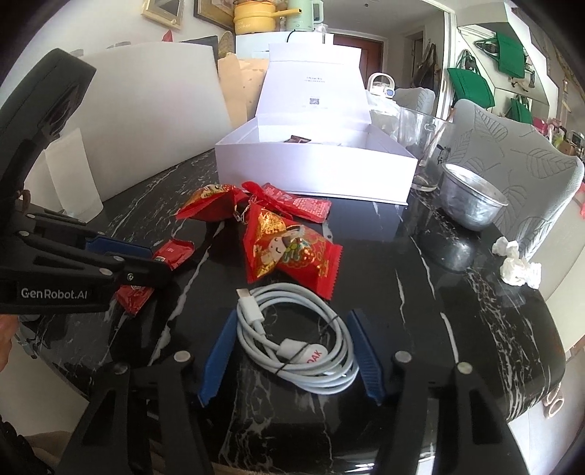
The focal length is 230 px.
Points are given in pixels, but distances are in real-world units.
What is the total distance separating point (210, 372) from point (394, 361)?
0.068 m

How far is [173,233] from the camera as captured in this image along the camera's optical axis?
19.2cm

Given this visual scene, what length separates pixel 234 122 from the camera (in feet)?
1.369

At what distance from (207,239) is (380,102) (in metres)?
0.455

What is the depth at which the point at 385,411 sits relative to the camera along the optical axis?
0.088 meters

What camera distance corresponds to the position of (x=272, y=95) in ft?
1.249

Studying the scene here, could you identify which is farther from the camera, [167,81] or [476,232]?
[167,81]

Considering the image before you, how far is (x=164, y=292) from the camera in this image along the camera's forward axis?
0.467 feet

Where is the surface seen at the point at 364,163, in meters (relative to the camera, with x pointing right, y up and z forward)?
(0.076, 0.093, 0.213)

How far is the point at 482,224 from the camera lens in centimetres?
18.6

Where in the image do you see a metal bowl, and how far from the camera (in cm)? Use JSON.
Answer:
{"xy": [472, 199], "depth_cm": 17.7}

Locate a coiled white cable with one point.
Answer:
(296,344)

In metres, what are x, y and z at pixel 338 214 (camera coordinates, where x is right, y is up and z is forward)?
(0.047, 0.038, 0.218)

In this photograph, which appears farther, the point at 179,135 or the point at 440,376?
the point at 179,135

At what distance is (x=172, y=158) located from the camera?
325 millimetres

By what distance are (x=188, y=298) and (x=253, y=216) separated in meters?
0.072

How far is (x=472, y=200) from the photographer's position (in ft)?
0.582

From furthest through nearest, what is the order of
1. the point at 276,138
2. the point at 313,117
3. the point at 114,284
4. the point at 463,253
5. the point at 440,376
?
1. the point at 276,138
2. the point at 313,117
3. the point at 463,253
4. the point at 114,284
5. the point at 440,376

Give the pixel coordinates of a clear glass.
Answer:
[424,146]

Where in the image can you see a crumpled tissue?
(517, 267)

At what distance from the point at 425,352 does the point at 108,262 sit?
7.35 inches
